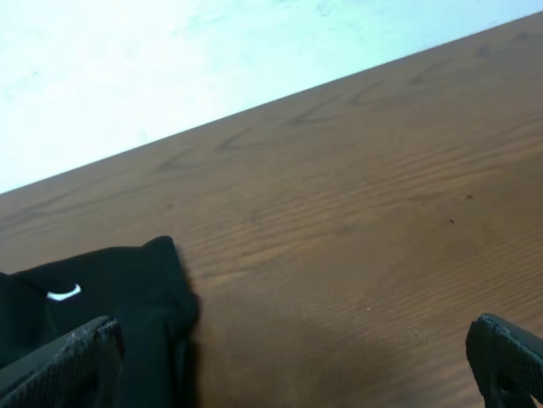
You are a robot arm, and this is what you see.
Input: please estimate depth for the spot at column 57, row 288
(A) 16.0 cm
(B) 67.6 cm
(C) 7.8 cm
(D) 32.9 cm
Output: D
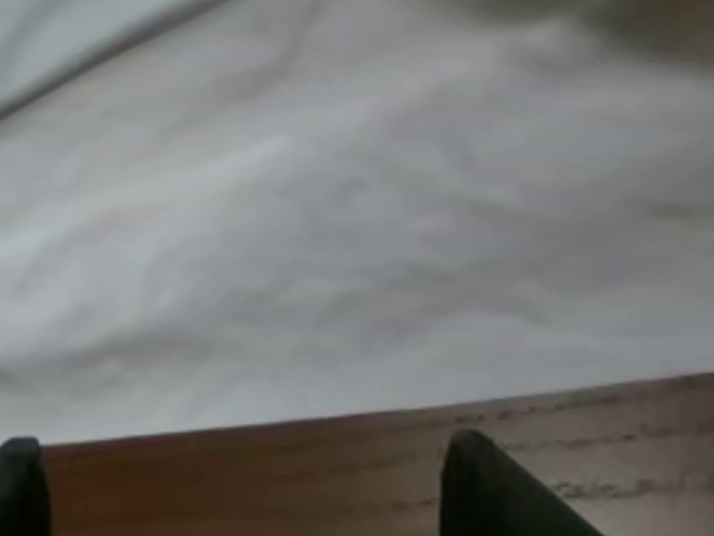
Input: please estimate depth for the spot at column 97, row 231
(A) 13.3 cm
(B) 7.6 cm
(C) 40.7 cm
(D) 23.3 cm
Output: D
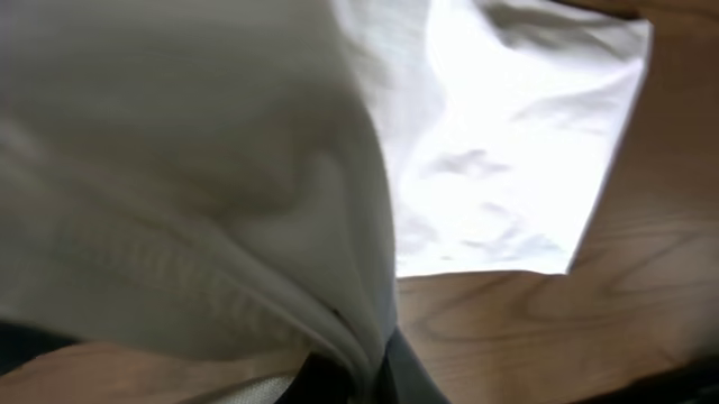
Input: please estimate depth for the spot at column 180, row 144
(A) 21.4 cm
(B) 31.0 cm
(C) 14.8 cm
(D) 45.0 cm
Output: A
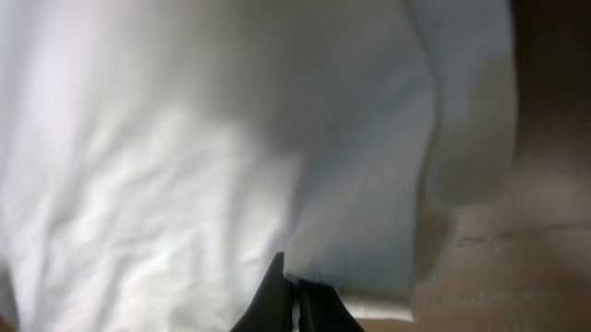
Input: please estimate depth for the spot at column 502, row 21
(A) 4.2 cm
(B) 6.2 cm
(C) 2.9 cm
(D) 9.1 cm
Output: B
